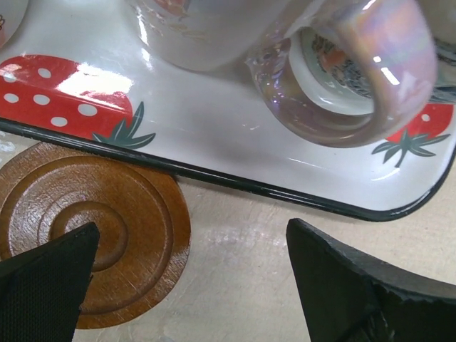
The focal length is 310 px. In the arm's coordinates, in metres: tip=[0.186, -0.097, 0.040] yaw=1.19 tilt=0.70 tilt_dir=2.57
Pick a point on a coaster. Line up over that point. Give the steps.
Coaster: at (60, 188)
Spot straight below the gripper: (189, 212)
Gap right in the picture ≈ -0.068 m
Gap up in the picture ≈ 0.016 m
Picture right, in the arm's axes = (cos(yaw), sin(yaw)) = (cos(1.19), sin(1.19)) = (0.372, 0.928)
Picture up, in the arm's axes = (-sin(yaw), cos(yaw)) = (-0.928, 0.372)
Move = gap right · picture right + gap up · picture up = -0.068 · (0.372, 0.928) + 0.016 · (-0.928, 0.372) = (-0.040, -0.057) m
Target = tip + move = (0.186, -0.097) + (-0.040, -0.057) = (0.146, -0.154) m
Length of the move = √((-0.040)² + (-0.057)²) = 0.070 m
Lined up before the move (within 0.02 m)? 0.070 ≥ 0.02, so no
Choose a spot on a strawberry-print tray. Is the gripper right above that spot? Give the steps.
Strawberry-print tray: at (74, 89)
Spot straight below the gripper: (189, 212)
Gap right in the picture ≈ -0.058 m
Gap up in the picture ≈ 0.066 m
Picture right, in the arm's axes = (cos(yaw), sin(yaw)) = (cos(1.19), sin(1.19)) = (0.372, 0.928)
Picture up, in the arm's axes = (-sin(yaw), cos(yaw)) = (-0.928, 0.372)
Move = gap right · picture right + gap up · picture up = -0.058 · (0.372, 0.928) + 0.066 · (-0.928, 0.372) = (-0.083, -0.029) m
Target = tip + move = (0.186, -0.097) + (-0.083, -0.029) = (0.103, -0.126) m
Length of the move = √((-0.083)² + (-0.029)²) = 0.088 m
Lined up (within 0.02 m)? 0.088 ≥ 0.02, so no
